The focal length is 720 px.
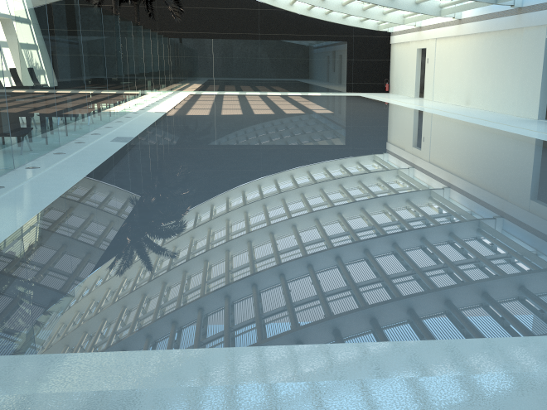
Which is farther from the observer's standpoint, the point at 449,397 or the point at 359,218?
the point at 359,218

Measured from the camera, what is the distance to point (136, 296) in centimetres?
480

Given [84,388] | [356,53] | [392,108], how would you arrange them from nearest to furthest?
[84,388] → [392,108] → [356,53]

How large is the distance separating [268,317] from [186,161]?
759 cm

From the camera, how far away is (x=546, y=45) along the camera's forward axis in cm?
2066

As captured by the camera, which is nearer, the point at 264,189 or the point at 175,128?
the point at 264,189

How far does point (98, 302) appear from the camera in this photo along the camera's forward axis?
4690mm

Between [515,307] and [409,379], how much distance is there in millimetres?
1488

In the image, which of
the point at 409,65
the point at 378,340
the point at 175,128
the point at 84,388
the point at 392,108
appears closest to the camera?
the point at 84,388

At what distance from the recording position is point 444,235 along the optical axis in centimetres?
653

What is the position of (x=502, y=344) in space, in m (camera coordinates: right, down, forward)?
(1.26, 0.77, 3.85)

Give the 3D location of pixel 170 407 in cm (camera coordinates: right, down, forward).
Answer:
(-45, 88, 309)

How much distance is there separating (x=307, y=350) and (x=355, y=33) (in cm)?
3846

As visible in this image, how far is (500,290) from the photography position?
16.0 ft

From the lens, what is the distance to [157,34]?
32.1m

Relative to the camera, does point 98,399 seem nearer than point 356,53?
Yes

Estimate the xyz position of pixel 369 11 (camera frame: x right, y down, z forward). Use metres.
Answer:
(4.42, -8.77, 34.05)

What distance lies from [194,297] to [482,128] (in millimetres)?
14981

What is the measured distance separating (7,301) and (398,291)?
2551 millimetres

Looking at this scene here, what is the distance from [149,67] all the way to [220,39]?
11.2m

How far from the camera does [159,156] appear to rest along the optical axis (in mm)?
12228

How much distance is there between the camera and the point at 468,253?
587cm

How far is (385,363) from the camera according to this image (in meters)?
3.60
